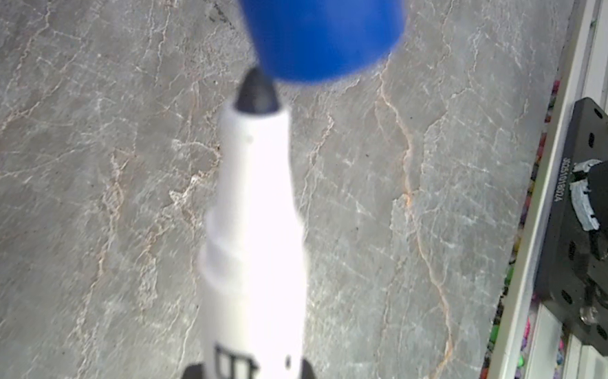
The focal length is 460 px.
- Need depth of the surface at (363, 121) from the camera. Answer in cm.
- around 30.0 centimetres
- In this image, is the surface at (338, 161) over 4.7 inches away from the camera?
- yes
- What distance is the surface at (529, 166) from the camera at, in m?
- around 0.381 metres
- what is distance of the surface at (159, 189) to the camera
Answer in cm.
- around 21.7 centimetres
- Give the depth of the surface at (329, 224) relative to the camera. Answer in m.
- around 0.266 metres
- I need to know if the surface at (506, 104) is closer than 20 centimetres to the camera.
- no
